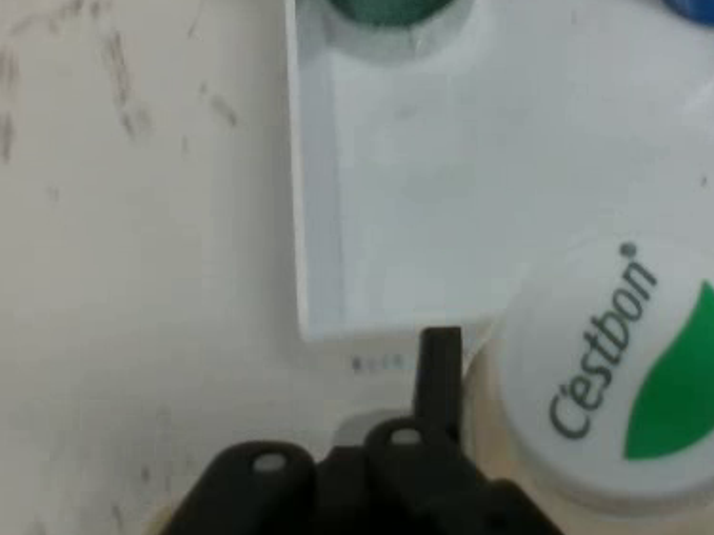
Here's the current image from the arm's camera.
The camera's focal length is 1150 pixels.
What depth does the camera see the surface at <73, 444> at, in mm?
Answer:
I'd estimate 442 mm.
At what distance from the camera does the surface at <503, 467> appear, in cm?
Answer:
It's about 16.6 cm away.
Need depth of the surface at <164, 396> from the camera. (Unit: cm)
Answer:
The depth is 44.3 cm.
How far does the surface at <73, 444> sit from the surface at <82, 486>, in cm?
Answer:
1.7 cm or so.
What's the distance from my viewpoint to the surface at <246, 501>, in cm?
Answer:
The surface at <246, 501> sits about 13.2 cm away.
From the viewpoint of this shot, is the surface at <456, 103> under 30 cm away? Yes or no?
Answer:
no
